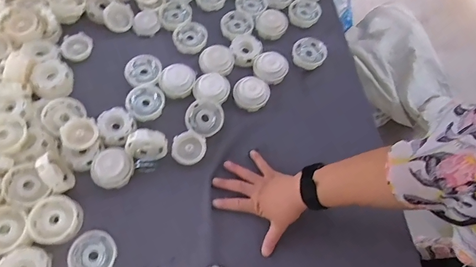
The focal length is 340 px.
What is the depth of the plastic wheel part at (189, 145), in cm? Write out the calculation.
Edges: (171, 147), (206, 147)
Physical span ≈ 5.6 cm
Span in pixels = 206 - 171 = 35 px
Distance = focal length × physical span / span in pixels = 340 × 5.6 / 35 = 54.4 cm
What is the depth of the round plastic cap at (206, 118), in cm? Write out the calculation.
Edges: (184, 118), (224, 118)
Physical span ≈ 6.5 cm
Span in pixels = 224 - 184 = 40 px
Distance = focal length × physical span / span in pixels = 340 × 6.5 / 40 = 55.2 cm
